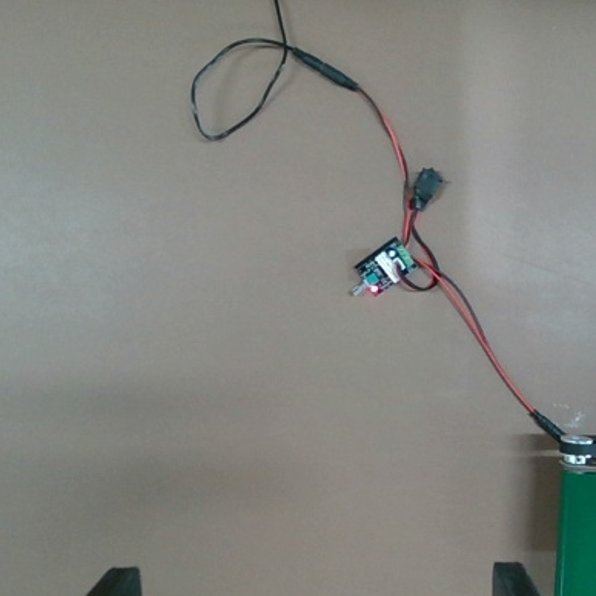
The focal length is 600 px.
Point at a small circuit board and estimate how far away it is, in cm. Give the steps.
Location: (381, 269)
Edge pixels: (351, 291), (408, 251)
Apparent size = √((408 − 351)² + (291 − 251)²) = 70 px
Real size ≈ 6.5 cm
Distance = focal length × real size ÷ apparent size = 600 × 6.5 ÷ 70 = 55.7 cm
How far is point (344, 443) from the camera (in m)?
0.584
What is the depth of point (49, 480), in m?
0.587
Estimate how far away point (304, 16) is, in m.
0.554
